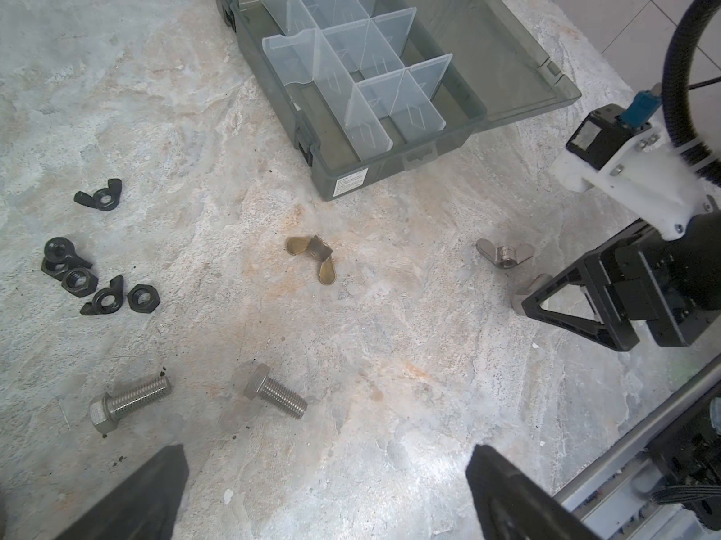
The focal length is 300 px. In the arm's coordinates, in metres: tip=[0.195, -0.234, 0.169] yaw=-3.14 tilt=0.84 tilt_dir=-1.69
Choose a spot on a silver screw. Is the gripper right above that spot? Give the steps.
Silver screw: at (265, 387)
Going straight down, the gripper lands at: (298, 429)
Error right in the image ≈ -0.027 m
Error up in the image ≈ 0.029 m
Image right, in the arm's axes = (cos(yaw), sin(yaw)) = (cos(-3.14), sin(-3.14)) = (-1.000, -0.002)
Image up, in the arm's axes = (-sin(yaw), cos(yaw)) = (0.002, -1.000)
Move = error right × image right + error up × image up = -0.027 × (-1.000, -0.002) + 0.029 × (0.002, -1.000) = (0.027, -0.029) m
Target = tip + move = (0.195, -0.234) + (0.027, -0.029) = (0.222, -0.263) m
Distance to move = √(0.027² + (-0.029)²) = 0.040 m
Lined up (within 0.02 m)? 0.040 ≥ 0.02, so no
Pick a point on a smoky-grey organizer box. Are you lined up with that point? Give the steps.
Smoky-grey organizer box: at (382, 77)
Going straight down, the gripper lands at: (298, 429)
Error right in the image ≈ 0.076 m
Error up in the image ≈ 0.316 m
Image right, in the arm's axes = (cos(yaw), sin(yaw)) = (cos(-3.14), sin(-3.14)) = (-1.000, -0.002)
Image up, in the arm's axes = (-sin(yaw), cos(yaw)) = (0.002, -1.000)
Move = error right × image right + error up × image up = 0.076 × (-1.000, -0.002) + 0.316 × (0.002, -1.000) = (-0.075, -0.316) m
Target = tip + move = (0.195, -0.234) + (-0.075, -0.316) = (0.120, -0.550) m
Distance to move = √((-0.075)² + (-0.316)²) = 0.325 m
Lined up (within 0.02 m)? 0.325 ≥ 0.02, so no
